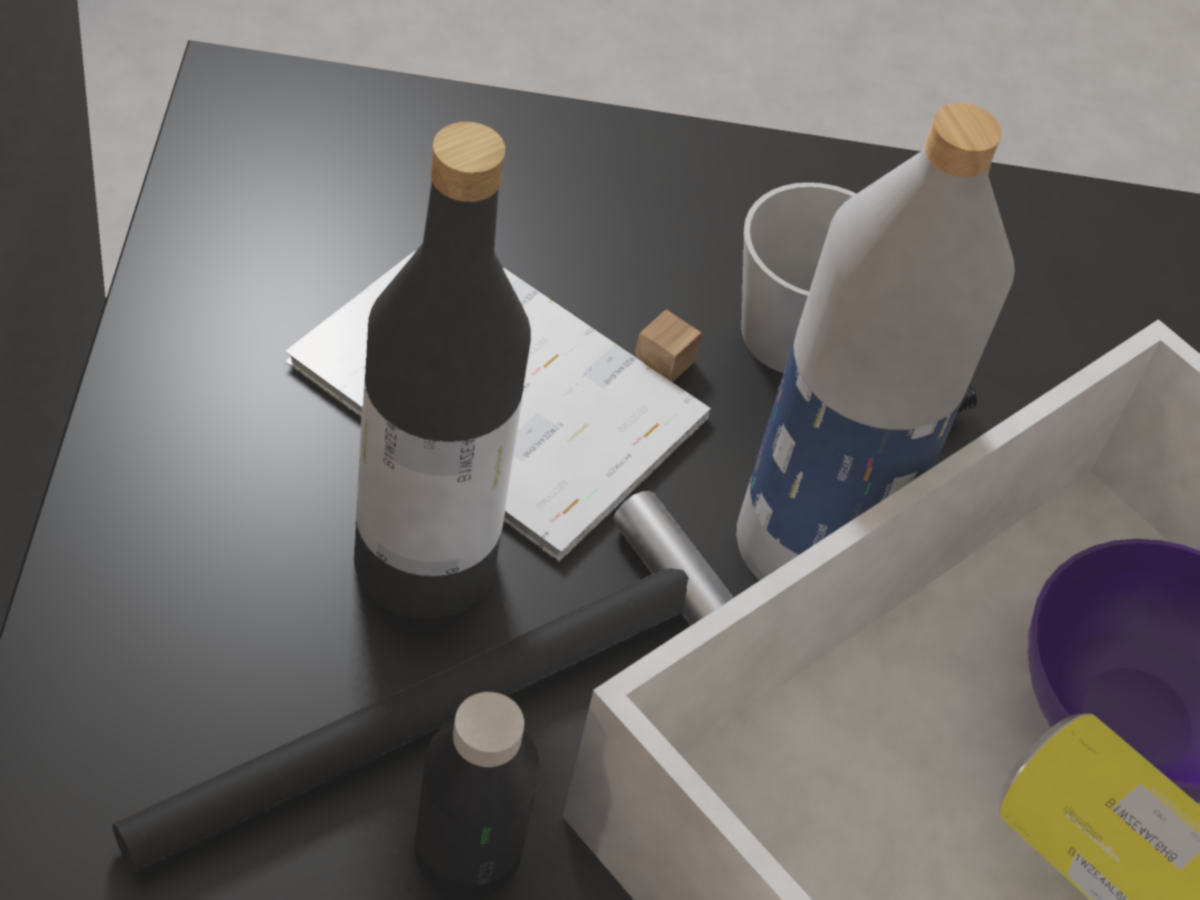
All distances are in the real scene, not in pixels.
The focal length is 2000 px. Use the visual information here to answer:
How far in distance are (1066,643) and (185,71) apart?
0.65m

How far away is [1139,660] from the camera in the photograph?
1.07 metres

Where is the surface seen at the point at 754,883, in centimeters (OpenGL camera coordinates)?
(6.6, -18.5, -85.1)

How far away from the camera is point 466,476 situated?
0.95m

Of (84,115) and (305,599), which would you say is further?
(84,115)

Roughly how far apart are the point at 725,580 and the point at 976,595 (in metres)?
0.14

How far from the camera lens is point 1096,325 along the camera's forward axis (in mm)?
1238

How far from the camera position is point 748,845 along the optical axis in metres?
0.85

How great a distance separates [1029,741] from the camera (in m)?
1.04

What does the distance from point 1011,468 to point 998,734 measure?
5.47 inches

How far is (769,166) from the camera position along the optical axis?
4.227 feet

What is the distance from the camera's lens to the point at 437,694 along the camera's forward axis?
3.234 feet

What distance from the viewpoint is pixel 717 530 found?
1.10 meters

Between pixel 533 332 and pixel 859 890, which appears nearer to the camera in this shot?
pixel 859 890

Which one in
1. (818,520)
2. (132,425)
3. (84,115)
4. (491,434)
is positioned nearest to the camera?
(491,434)

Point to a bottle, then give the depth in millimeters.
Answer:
(442, 396), 899 millimeters

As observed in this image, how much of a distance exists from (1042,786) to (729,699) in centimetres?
16.2

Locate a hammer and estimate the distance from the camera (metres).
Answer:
(439,693), 0.986 metres

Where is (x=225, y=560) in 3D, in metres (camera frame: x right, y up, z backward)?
(-0.197, -0.058, -1.048)
